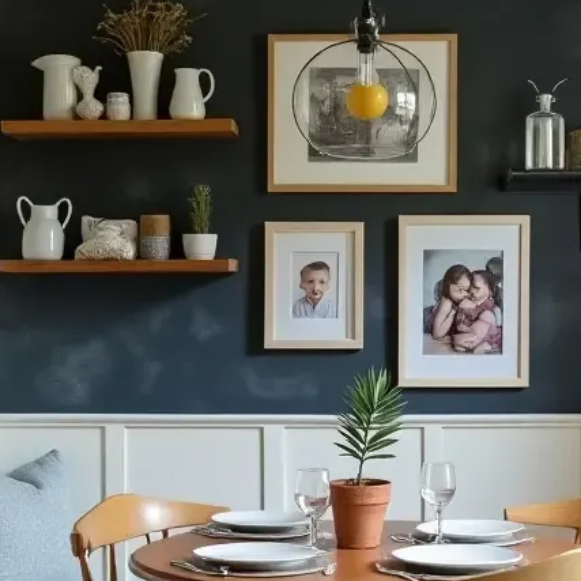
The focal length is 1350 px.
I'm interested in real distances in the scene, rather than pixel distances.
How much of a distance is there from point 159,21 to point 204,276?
2.59 ft

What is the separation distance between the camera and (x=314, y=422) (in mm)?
4201

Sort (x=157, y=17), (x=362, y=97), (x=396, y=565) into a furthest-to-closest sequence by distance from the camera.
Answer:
1. (x=157, y=17)
2. (x=362, y=97)
3. (x=396, y=565)

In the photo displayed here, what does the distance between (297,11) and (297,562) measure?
7.23 ft

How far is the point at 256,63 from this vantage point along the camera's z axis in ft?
14.1

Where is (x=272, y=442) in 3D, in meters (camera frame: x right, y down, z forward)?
(-0.06, 0.48, 4.21)

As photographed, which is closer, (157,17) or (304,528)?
(304,528)

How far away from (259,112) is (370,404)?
5.42 ft

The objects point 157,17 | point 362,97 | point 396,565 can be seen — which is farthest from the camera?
point 157,17

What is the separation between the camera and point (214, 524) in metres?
3.03

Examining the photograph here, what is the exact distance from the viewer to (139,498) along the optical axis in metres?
3.21

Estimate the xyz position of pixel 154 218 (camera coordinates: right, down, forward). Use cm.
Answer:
(-41, -22, 412)

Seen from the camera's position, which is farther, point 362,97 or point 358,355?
point 358,355

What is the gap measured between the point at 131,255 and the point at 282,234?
1.57ft

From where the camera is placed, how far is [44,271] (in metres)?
4.09

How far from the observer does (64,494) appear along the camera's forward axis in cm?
408

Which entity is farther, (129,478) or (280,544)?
(129,478)

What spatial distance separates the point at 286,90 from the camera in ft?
14.0

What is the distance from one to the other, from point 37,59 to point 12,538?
1.50 metres

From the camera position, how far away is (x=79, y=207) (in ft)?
14.1

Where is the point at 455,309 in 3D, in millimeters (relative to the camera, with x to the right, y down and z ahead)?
(516, 60, 4206)

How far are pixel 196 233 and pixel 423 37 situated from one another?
36.9 inches

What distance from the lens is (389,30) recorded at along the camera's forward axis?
4.27 metres
